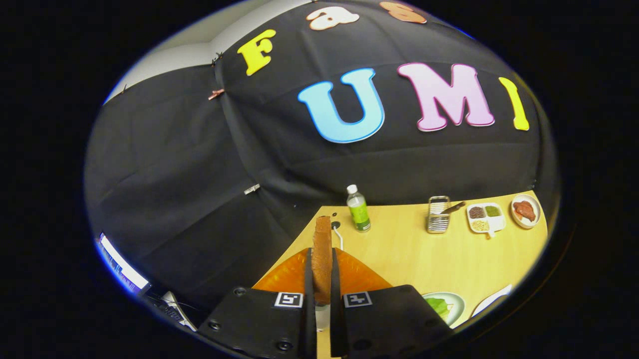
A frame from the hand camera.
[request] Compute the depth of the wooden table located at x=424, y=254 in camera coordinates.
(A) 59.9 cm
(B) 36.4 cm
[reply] B
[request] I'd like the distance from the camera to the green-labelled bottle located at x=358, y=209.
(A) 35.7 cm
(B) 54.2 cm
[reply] B
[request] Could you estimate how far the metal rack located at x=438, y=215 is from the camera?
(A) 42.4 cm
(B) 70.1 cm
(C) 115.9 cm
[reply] A
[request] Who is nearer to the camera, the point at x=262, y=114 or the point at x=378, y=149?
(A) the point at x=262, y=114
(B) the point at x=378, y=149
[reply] B
